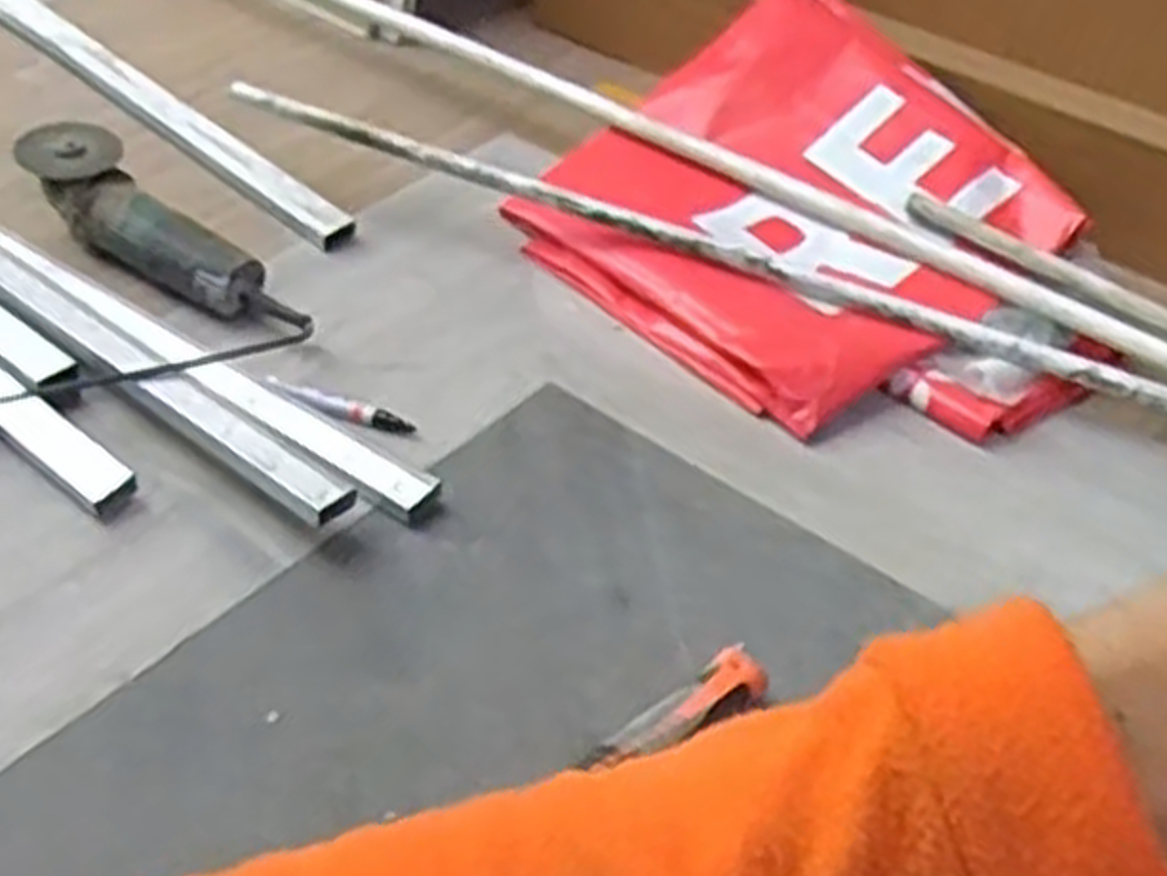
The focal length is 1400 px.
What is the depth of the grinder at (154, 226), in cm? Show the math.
Endpoints: (58, 121), (295, 328)
Actual span ≈ 28.5 cm
Span in the image = √((295 − 58)² + (328 − 121)²) = 315 px
Depth = focal length × actual span ÷ span in the image = 1400 × 28.5 ÷ 315 = 126.7 cm
